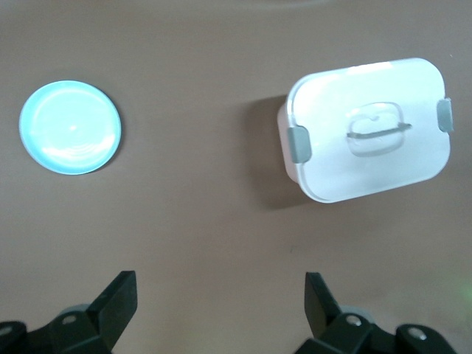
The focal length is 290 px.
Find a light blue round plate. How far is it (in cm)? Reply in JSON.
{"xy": [69, 119], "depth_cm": 57.3}
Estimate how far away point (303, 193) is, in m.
0.686
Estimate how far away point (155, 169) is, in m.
0.620
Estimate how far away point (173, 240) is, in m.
0.640
